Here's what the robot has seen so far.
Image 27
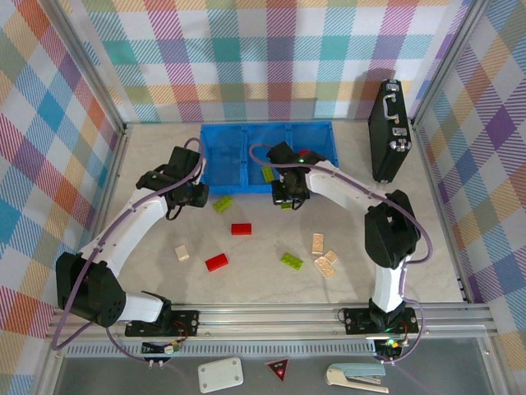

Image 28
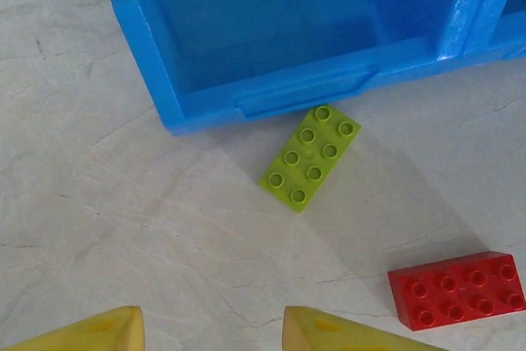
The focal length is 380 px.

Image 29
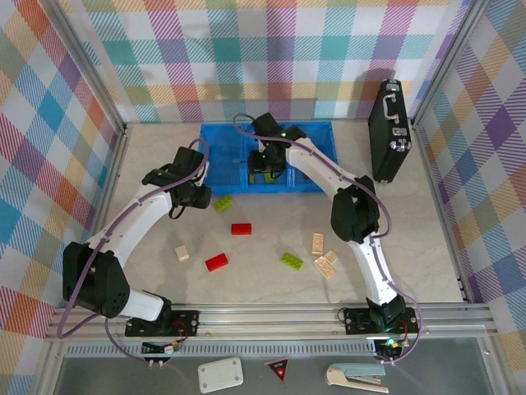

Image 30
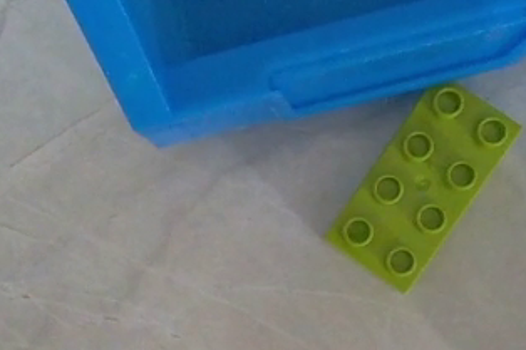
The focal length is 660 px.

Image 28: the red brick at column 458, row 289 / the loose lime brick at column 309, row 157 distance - 11.1 cm.
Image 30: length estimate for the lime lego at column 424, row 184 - 6.3 cm.
